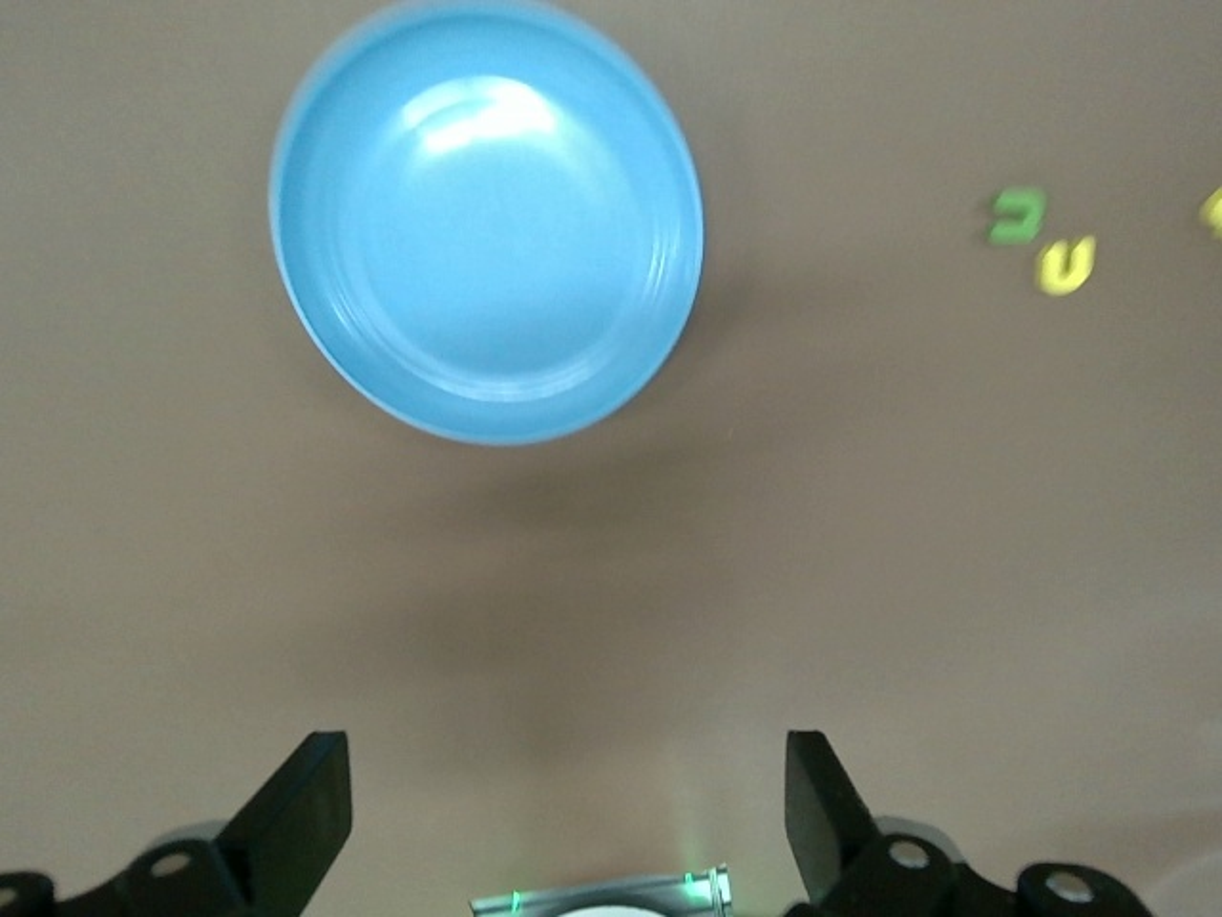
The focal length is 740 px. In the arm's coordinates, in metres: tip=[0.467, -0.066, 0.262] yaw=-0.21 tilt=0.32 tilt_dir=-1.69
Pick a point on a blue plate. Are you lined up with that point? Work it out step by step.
Blue plate: at (489, 224)
Spot straight below the gripper: (581, 407)
Gap right in the picture ≈ -0.041 m
Gap up in the picture ≈ 0.088 m
Picture right, in the arm's axes = (cos(yaw), sin(yaw)) = (cos(-0.21), sin(-0.21)) = (0.978, -0.208)
Picture up, in the arm's axes = (-sin(yaw), cos(yaw)) = (0.208, 0.978)
Move = gap right × picture right + gap up × picture up = -0.041 × (0.978, -0.208) + 0.088 × (0.208, 0.978) = (-0.022, 0.095) m
Target = tip + move = (0.467, -0.066) + (-0.022, 0.095) = (0.445, 0.029) m
Distance to move = √((-0.022)² + 0.095²) = 0.098 m
Lined up (within 0.02 m)? 0.098 ≥ 0.02, so no
